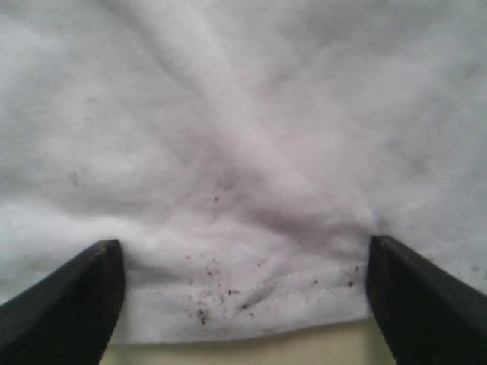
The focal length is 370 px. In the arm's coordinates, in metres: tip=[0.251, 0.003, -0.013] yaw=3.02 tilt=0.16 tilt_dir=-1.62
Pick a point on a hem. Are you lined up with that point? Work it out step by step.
Hem: at (251, 305)
Where the gripper would land: (247, 264)
Offset right in the image ≈ 0.002 m
Offset up in the image ≈ -0.013 m
Image right, in the arm's axes = (cos(yaw), sin(yaw)) = (cos(3.02), sin(3.02)) = (-0.993, 0.121)
Image up, in the arm's axes = (-sin(yaw), cos(yaw)) = (-0.121, -0.993)
Move = offset right · image right + offset up · image up = 0.002 · (-0.993, 0.121) + (-0.013) · (-0.121, -0.993) = (0.000, 0.013) m
New position = tip + move = (0.251, 0.003) + (0.000, 0.013) = (0.251, 0.016) m
Length of the move = √(0.000² + 0.013²) = 0.013 m
Lined up (within 0.02 m)? 0.013 < 0.02, so yes
